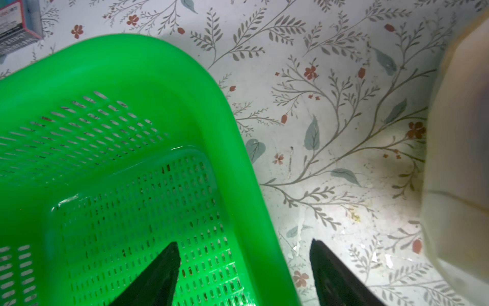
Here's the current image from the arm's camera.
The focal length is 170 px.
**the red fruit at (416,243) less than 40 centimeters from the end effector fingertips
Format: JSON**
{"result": true}

